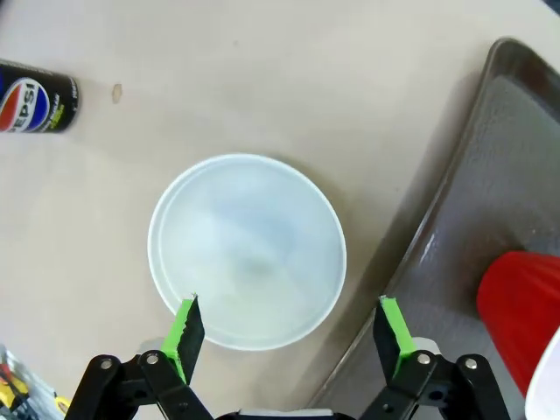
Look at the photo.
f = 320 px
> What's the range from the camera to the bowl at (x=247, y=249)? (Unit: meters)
0.218 meters
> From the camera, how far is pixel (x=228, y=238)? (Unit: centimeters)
21.8 centimeters
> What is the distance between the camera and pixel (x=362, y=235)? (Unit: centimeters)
20.8 centimeters
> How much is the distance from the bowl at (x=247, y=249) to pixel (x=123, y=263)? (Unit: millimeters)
105 millimeters
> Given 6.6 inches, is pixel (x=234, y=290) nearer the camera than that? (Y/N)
N
